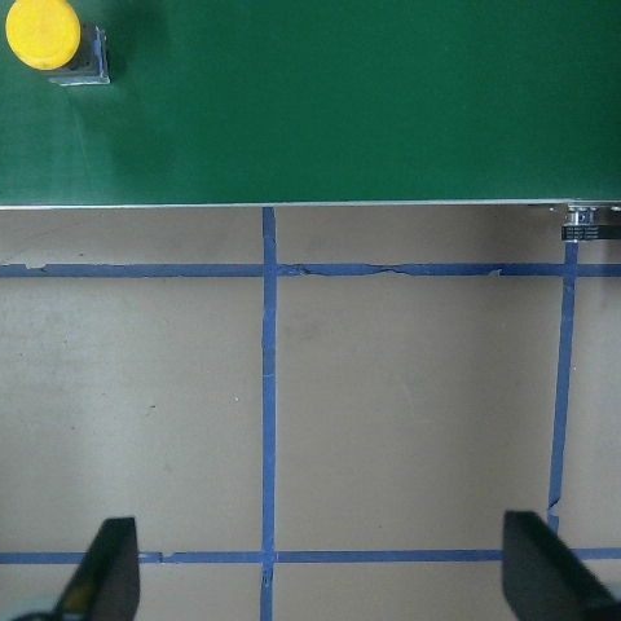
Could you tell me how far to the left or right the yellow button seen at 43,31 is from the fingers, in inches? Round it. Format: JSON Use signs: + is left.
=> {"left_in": 5}
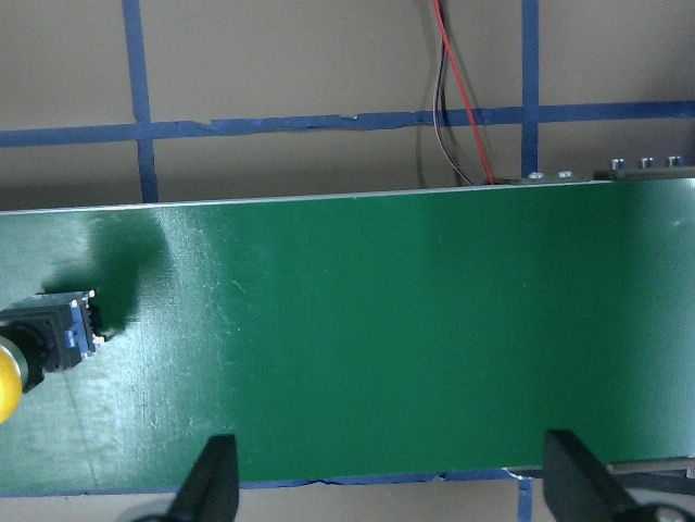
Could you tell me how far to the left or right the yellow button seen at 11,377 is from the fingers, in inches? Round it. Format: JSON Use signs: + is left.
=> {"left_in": 6}
